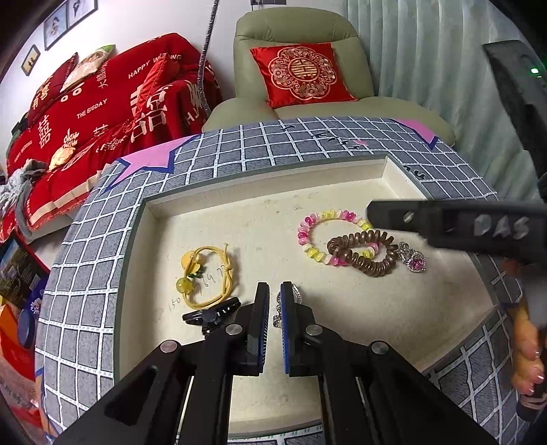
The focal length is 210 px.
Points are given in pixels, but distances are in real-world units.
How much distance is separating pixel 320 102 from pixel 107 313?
37.90 inches

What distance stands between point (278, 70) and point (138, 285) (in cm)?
95.9

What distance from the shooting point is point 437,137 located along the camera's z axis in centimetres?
34.5

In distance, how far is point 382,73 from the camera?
850mm

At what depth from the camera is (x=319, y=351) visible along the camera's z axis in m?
0.070

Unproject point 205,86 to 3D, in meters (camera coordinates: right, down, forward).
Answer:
(-0.407, -0.849, 0.949)

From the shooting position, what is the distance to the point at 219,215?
0.687ft

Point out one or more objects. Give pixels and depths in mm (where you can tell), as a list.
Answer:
- yellow cord bracelet (205, 274)
- cream tray (260, 205): 214 mm
- grey checked tablecloth (85, 308)
- brown spiral hair tie (362, 255)
- black clip (212, 313): 128 mm
- red-covered sofa (96, 113)

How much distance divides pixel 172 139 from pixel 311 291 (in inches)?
31.03

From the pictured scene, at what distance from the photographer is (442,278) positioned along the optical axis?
14.7cm

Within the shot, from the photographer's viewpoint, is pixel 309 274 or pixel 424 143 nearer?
pixel 309 274

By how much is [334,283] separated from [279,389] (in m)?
0.088

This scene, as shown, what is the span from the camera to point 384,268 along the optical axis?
151 millimetres

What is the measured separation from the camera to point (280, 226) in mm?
196

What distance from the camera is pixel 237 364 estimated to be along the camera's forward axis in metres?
0.065

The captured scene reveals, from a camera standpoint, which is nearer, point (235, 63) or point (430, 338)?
point (430, 338)

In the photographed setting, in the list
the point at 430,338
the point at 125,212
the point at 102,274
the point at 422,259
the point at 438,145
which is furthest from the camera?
the point at 438,145

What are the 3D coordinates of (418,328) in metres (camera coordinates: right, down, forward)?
(0.110, 0.073, 0.124)
